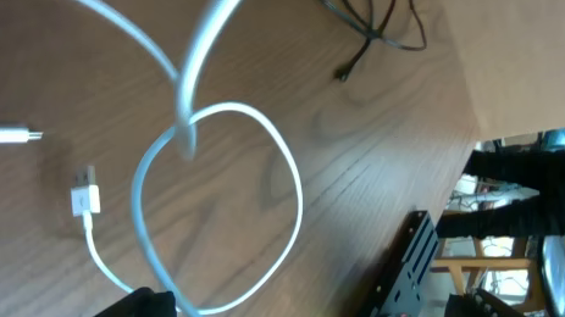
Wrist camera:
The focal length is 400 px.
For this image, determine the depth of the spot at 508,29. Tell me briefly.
Roughly 68.8cm.
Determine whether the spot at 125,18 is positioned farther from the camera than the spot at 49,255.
yep
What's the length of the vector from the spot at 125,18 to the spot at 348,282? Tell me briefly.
Approximately 32.2cm.
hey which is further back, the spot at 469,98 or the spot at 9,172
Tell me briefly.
The spot at 469,98, I'd say.
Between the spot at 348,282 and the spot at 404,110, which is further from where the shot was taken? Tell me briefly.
the spot at 404,110
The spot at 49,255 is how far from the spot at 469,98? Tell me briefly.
About 76.7cm, straight-line.
